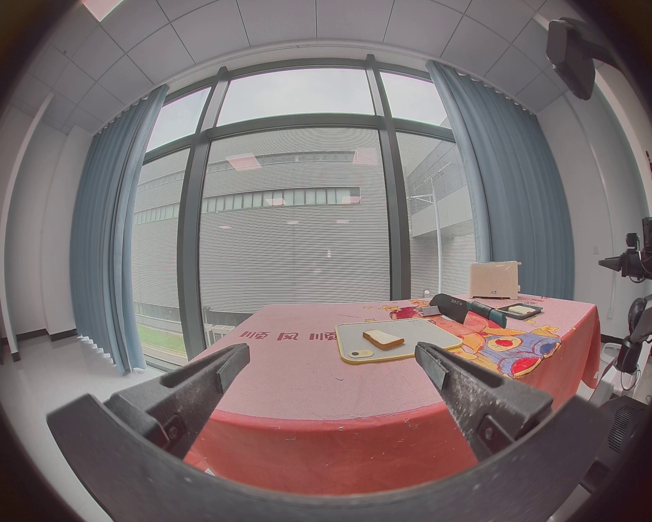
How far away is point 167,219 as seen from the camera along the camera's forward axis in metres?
1.11

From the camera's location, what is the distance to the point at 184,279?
1003mm

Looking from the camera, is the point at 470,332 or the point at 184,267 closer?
the point at 470,332

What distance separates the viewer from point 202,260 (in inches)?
45.14

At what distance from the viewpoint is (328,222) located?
3.744 ft

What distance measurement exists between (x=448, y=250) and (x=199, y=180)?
1.90 metres

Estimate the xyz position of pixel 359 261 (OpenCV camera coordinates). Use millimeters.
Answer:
(210, 15, 1137)

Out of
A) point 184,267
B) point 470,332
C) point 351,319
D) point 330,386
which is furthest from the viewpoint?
point 184,267

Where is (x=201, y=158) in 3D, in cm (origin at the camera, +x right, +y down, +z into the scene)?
(-96.7, -78.0, 111.2)

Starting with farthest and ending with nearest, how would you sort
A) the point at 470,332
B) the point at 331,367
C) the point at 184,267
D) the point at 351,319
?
the point at 184,267 → the point at 351,319 → the point at 470,332 → the point at 331,367

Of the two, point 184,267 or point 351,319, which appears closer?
point 351,319

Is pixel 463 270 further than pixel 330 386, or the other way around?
pixel 463 270

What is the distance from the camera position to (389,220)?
1.14 metres

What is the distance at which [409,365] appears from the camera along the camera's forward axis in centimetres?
25.5

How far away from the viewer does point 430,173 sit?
1122 millimetres

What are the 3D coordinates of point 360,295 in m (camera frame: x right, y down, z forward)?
(0.218, 0.230, 1.134)

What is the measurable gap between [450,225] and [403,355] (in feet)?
3.89

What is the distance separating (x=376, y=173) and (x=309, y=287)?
0.89 metres

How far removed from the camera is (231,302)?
1137 millimetres

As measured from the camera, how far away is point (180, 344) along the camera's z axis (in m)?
1.08

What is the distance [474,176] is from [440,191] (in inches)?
10.80

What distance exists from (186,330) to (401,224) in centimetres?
157.6

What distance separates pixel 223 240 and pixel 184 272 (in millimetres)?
347
